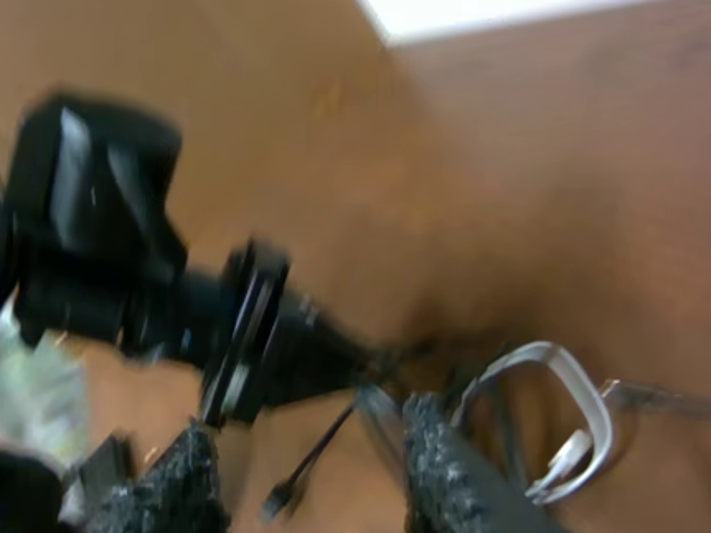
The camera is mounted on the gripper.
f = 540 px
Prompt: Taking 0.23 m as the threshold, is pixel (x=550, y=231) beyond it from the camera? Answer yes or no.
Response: yes

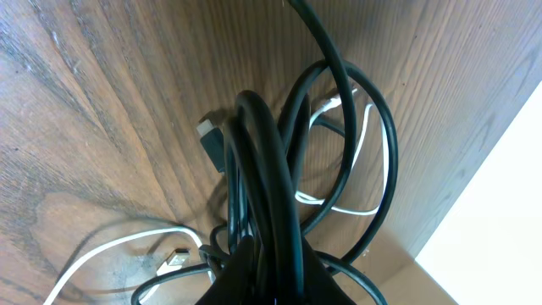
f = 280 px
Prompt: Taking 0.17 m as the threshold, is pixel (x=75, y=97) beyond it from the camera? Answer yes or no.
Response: no

